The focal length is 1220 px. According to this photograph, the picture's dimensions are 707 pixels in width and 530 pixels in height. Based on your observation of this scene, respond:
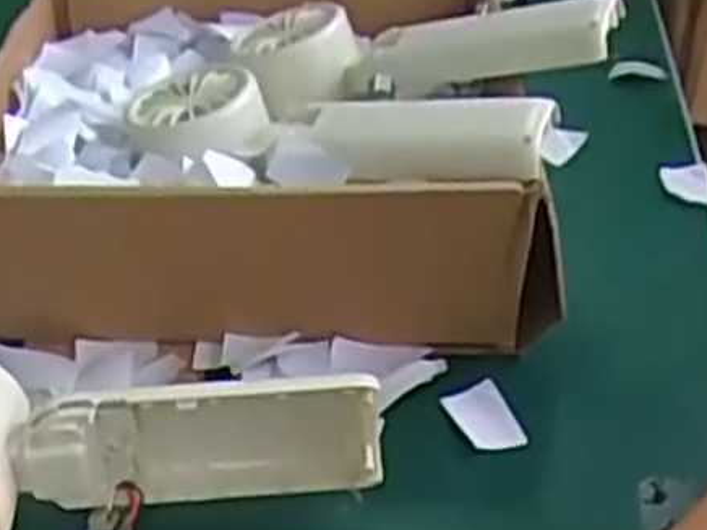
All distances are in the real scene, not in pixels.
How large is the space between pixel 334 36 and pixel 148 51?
84 mm

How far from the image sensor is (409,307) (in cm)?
44.0

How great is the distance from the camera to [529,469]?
1.368 feet

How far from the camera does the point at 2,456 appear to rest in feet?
1.161

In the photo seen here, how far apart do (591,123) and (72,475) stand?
325mm

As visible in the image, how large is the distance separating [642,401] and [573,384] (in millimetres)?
26

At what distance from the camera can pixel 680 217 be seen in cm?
54.2

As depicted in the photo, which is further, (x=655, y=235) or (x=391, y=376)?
(x=655, y=235)

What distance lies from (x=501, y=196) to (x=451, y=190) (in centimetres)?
1.7

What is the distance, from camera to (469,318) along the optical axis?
1.455 ft

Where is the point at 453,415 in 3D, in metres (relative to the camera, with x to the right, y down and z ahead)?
(0.035, 0.053, 0.431)

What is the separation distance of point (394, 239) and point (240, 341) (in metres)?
0.069

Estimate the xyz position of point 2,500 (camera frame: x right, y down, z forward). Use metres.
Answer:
(-0.103, 0.069, 0.351)

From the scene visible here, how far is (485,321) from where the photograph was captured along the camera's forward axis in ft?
1.456

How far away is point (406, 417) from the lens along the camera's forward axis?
42.5cm

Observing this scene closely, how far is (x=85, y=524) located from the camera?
372 mm

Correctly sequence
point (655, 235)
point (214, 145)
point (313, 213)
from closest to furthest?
point (313, 213) < point (214, 145) < point (655, 235)

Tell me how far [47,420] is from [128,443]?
0.027 meters

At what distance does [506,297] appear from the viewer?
1.432 ft

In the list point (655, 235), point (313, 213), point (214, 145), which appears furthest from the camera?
point (655, 235)

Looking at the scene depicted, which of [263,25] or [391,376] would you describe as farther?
[263,25]

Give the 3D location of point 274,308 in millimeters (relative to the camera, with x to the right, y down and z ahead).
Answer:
(-29, 16, 442)

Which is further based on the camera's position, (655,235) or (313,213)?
(655,235)
